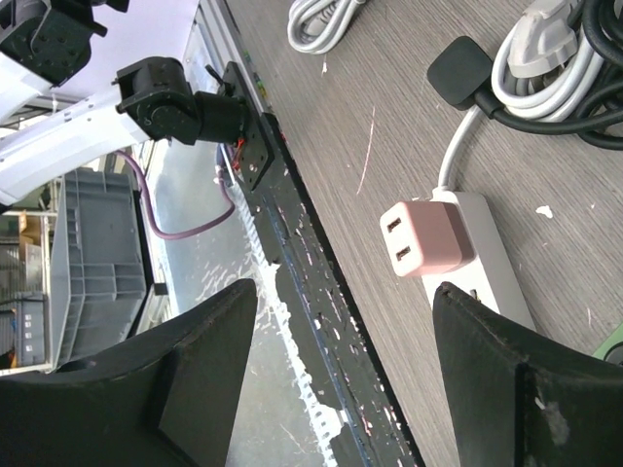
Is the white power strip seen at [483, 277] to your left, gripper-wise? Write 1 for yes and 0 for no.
0
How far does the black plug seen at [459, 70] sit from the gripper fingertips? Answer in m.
0.176
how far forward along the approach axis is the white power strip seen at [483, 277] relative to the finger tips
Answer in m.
0.060
